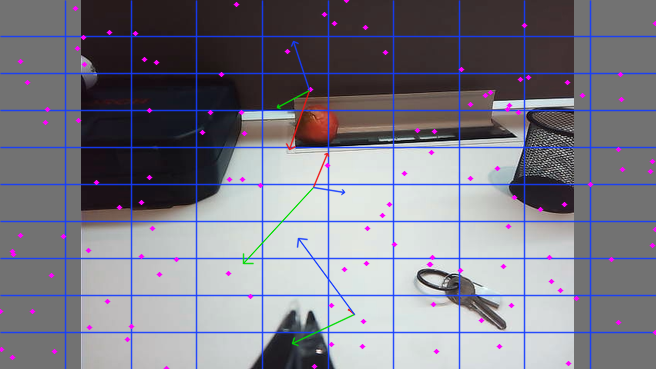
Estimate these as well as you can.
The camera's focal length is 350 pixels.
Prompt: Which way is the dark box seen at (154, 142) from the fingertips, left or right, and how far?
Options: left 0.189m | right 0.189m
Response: left 0.189m

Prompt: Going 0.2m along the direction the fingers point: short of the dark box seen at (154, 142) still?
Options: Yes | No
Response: Yes

